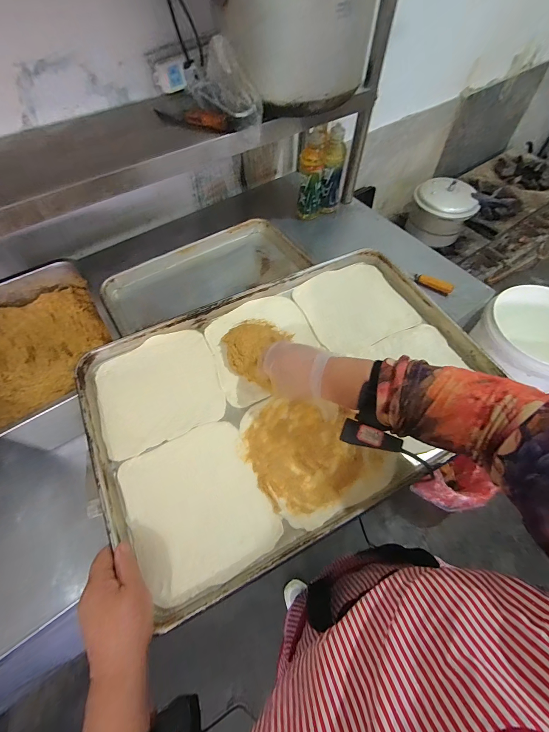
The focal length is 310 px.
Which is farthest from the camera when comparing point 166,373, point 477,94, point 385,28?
point 477,94

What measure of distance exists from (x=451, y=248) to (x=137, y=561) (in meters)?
1.78

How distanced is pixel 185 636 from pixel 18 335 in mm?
1141

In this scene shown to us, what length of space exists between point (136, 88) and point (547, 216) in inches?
89.08

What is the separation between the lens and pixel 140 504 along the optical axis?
15.77 inches

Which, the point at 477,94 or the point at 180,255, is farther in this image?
the point at 477,94

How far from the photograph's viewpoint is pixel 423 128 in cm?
141.2

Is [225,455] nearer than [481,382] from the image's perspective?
No

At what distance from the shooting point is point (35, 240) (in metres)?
0.84

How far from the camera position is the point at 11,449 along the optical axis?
0.60 m

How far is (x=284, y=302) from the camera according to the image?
0.58 metres

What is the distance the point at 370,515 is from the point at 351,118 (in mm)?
1339

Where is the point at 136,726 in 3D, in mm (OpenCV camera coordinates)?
(-122, 318, 270)

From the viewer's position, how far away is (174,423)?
464 mm

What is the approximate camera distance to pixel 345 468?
1.399 feet

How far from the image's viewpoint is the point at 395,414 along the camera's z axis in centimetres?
33.2

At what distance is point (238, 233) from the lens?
724 millimetres

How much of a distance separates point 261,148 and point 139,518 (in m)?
1.11

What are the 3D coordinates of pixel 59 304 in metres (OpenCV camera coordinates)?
(-0.466, -0.134, 0.663)

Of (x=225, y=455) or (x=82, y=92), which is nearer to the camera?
(x=225, y=455)

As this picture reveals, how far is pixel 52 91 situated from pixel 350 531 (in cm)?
155.0

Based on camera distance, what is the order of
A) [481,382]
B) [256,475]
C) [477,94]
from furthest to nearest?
1. [477,94]
2. [256,475]
3. [481,382]

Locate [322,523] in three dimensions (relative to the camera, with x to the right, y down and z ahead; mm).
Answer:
(62, 204, 396)
